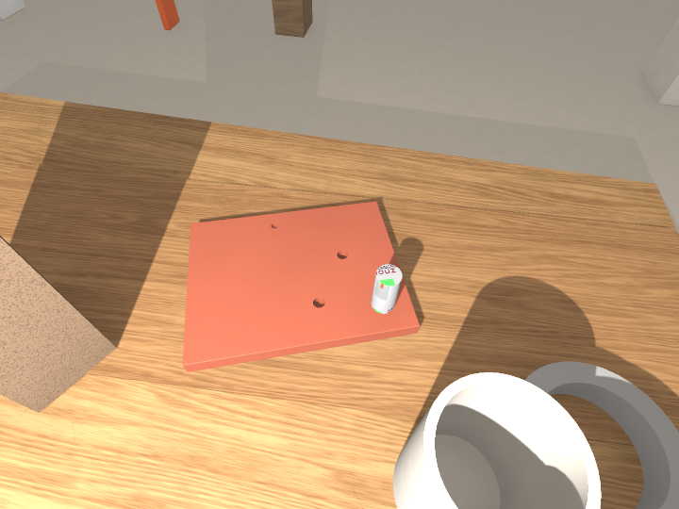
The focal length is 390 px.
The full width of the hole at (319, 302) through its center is 10 mm.
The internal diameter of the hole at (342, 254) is 9 mm.
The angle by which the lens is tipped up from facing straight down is 37°.
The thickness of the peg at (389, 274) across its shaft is 19 mm.
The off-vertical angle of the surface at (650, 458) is 0°.
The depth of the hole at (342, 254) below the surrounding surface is 7 mm.
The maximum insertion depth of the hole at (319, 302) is 6 mm.
